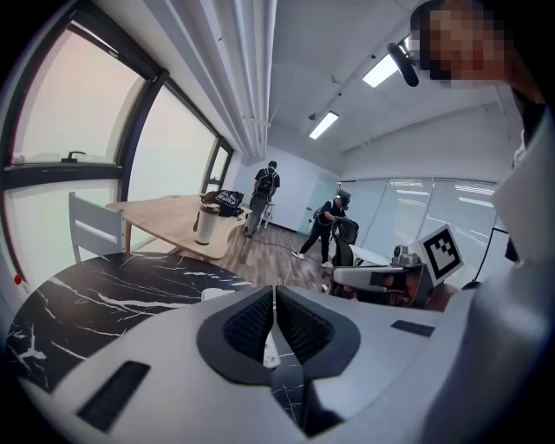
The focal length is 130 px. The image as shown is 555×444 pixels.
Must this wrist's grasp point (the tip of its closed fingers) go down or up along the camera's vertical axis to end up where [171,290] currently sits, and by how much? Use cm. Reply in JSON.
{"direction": "down", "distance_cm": 15.1}

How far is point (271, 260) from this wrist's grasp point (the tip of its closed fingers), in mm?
2254

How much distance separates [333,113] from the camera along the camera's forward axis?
1.876 m

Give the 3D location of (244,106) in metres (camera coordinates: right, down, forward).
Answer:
(-0.382, -1.472, 1.316)

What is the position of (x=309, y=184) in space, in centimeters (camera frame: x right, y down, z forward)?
(118.5, -130.2, 429.5)

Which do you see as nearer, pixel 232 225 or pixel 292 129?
pixel 232 225

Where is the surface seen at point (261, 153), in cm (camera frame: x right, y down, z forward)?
(-36.9, -198.4, 348.2)

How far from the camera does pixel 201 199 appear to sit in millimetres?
1216

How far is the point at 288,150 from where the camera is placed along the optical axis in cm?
397.4

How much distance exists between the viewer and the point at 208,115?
1372mm

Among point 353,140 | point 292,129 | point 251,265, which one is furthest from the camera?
point 292,129

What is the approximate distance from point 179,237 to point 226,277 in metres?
0.309

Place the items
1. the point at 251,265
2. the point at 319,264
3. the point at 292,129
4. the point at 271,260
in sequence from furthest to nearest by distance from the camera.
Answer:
the point at 292,129 > the point at 319,264 > the point at 271,260 > the point at 251,265

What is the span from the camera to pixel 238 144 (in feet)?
8.307

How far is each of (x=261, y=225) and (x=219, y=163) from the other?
2277 millimetres

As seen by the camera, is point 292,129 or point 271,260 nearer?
point 271,260

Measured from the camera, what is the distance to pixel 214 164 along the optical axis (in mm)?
2470

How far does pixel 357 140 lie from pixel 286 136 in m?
2.203

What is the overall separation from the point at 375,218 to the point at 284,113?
355.1 cm

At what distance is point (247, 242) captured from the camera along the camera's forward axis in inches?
103.77

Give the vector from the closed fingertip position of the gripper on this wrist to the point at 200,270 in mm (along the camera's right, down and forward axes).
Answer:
(-286, 131, 331)

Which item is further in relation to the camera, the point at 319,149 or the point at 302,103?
the point at 319,149

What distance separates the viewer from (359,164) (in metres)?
3.355

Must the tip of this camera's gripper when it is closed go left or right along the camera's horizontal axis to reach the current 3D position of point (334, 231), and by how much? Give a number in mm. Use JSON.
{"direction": "right", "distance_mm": 439}

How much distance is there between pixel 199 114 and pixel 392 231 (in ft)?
11.953

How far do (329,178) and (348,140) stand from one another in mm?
1396

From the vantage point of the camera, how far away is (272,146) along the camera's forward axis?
3.921 meters
